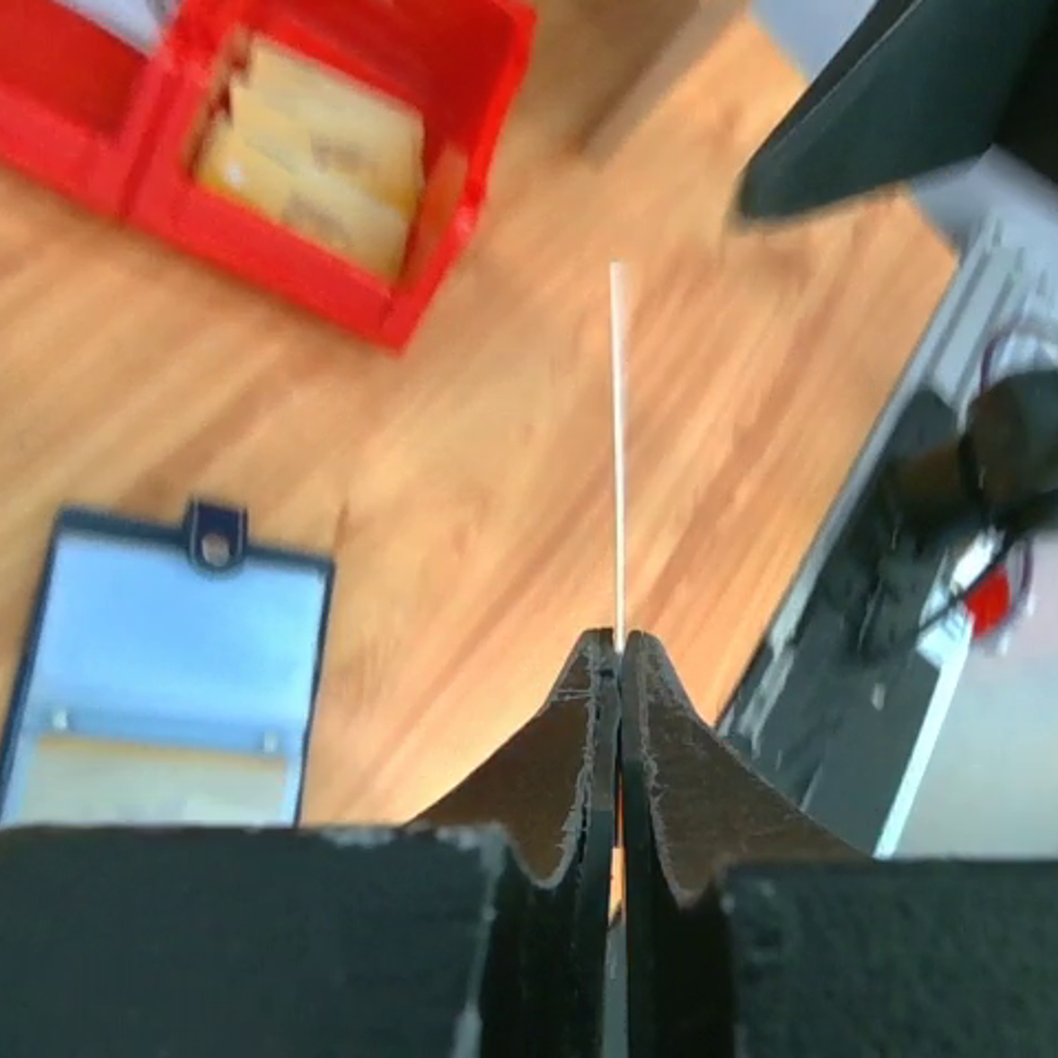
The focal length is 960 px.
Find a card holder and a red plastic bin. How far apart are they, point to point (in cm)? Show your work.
Card holder: pixel (166, 684), depth: about 34.6 cm
Red plastic bin: pixel (437, 54), depth: about 47.5 cm
Offset across the image: about 30.6 cm
Depth offset = 47.5 - 34.6 = 12.9 cm
Distance = sqrt(offset across the image^2 + depth offset^2) = sqrt(30.6^2 + 12.9^2) = 33.2 cm
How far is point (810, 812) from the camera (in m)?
0.499
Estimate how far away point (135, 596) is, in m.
0.344
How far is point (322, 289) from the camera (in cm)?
40.1
